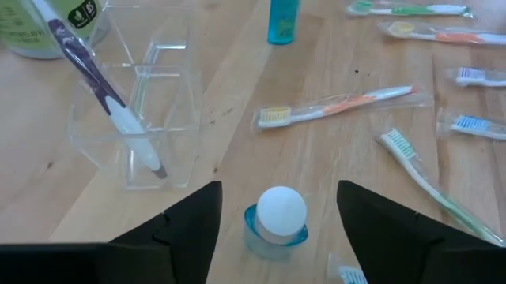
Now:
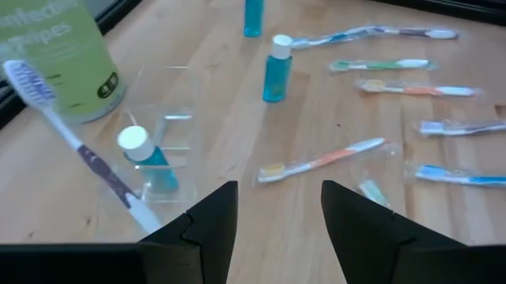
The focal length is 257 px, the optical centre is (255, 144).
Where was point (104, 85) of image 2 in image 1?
[77, 10]
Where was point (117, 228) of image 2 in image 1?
[84, 173]
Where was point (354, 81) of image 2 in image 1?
[377, 24]
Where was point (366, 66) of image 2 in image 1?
[391, 11]
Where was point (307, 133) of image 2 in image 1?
[319, 78]
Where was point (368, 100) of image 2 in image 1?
[393, 47]
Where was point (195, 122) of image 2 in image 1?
[187, 62]
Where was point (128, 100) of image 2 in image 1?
[110, 37]
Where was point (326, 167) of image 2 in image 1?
[342, 115]
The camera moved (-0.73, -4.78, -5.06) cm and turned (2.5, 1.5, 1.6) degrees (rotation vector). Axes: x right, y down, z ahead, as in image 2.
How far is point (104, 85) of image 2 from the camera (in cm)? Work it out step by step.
Same point in image 1: (77, 10)
Lens distortion: small
Corrected for the turn = (77, 10) rotated by (-2.5, -1.5, -1.6) degrees = (67, 27)
Disparity in y = 27 - 85 = -58 px
Pixels from centre = 27 - 144 = -117 px
Depth = (focal length * move down - pixels from centre * move ahead) / disparity = (257 * (-4.78) - (-117) * (-5.06)) / (-58) = (-1228.46 - 592.02) / (-58) = -1820.48 / (-58) = 31.4 cm
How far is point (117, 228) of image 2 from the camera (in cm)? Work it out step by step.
Same point in image 1: (84, 173)
Lens distortion: small
Corrected for the turn = (84, 173) rotated by (-2.5, -1.5, -1.6) degrees = (74, 190)
Disparity in x = 74 - 117 = -43 px
Pixels from centre = 74 - 255 = -181 px
Depth = (focal length * move right - pixels from centre * move ahead) / disparity = (257 * (-0.73) - (-181) * (-5.06)) / (-43) = (-187.61 - 915.86) / (-43) = -1103.47 / (-43) = 25.7 cm
